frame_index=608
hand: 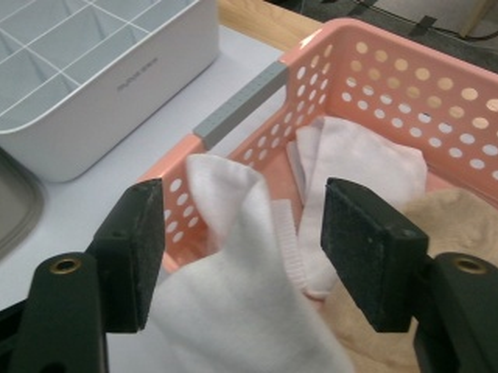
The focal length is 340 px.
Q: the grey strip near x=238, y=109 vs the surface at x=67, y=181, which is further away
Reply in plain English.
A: The surface at x=67, y=181 lies farther out.
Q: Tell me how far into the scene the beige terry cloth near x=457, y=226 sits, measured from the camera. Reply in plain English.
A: About 9.0 inches.
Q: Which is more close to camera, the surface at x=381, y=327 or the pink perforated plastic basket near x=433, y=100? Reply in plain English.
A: Going with the surface at x=381, y=327.
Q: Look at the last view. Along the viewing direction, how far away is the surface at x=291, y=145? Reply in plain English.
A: Its depth is about 11.0 inches.
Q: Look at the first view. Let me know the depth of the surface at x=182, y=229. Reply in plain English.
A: Roughly 9.0 inches.
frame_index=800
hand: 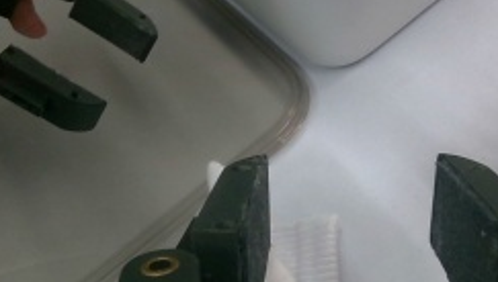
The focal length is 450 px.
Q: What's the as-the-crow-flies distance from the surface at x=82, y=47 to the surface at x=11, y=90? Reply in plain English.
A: That's roughly 6.5 inches.
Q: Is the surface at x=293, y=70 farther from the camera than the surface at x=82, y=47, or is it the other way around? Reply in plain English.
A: It would be the surface at x=82, y=47.
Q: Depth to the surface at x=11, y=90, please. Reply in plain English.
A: 7.3 inches from the camera.
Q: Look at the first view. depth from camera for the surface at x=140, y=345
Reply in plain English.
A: About 8.5 inches.
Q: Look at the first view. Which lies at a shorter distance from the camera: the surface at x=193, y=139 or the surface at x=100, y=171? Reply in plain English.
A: Closer: the surface at x=193, y=139
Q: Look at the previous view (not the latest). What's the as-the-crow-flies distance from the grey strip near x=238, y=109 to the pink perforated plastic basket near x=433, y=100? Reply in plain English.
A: I get 5.3 inches.
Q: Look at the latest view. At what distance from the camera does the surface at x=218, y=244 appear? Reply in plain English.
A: 2.8 inches or so.
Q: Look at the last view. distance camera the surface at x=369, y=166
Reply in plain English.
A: Roughly 8.6 inches.
